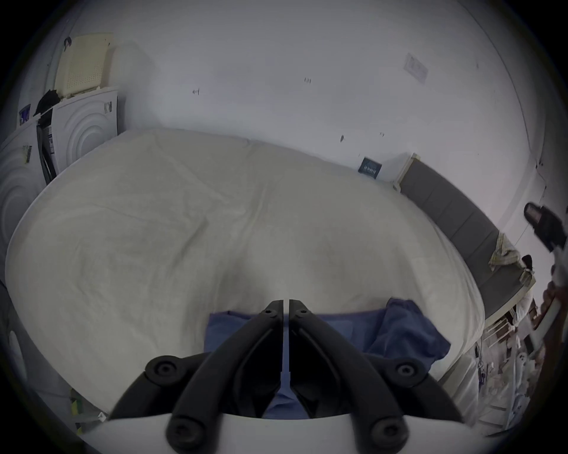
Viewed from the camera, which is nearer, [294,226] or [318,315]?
[318,315]

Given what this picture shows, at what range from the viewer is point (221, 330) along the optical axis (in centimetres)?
18.4

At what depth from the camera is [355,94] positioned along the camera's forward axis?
772 mm

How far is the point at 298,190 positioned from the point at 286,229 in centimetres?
20.7

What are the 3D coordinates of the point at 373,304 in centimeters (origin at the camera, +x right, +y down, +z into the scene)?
(19.2, 16.5, 30.6)

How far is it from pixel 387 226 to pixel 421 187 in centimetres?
67.8

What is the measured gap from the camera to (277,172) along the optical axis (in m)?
0.615

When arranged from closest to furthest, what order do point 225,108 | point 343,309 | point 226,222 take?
1. point 343,309
2. point 226,222
3. point 225,108

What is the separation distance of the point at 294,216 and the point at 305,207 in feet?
0.222

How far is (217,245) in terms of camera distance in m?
0.300

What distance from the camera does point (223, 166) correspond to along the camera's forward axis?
1.744 ft

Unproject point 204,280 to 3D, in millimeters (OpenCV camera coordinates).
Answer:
(-128, 85, 243)

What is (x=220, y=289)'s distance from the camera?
242mm

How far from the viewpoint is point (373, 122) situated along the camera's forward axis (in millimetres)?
889

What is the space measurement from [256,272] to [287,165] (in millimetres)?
561

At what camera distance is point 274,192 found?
1.618ft

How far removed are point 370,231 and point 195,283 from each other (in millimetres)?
506

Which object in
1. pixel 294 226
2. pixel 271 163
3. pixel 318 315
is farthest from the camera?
pixel 271 163

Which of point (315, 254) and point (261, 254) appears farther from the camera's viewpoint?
point (315, 254)

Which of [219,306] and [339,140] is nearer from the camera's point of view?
[219,306]

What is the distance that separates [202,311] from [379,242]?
0.499 meters

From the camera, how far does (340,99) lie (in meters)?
0.803

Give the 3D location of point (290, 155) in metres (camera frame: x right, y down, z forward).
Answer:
(0.032, -0.389, 0.853)
